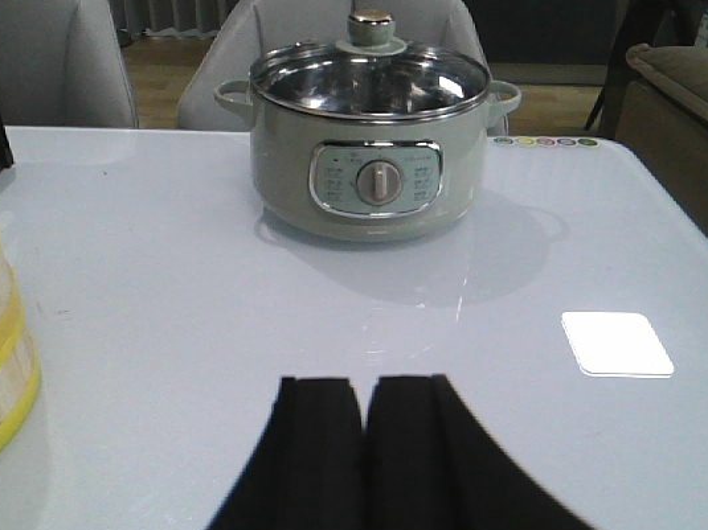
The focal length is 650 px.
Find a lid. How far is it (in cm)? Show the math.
Pixel: (383, 78)
Endpoints: (262, 59), (487, 73)
Apparent size = sqrt((487 - 262)^2 + (73 - 59)^2) = 225 px
True size ≈ 23.0 cm
Depth = focal length * true size / apparent size = 650 * 23.0 / 225 = 66.4 cm
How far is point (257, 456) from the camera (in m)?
0.09
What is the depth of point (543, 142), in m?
0.88
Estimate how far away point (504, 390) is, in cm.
47.9
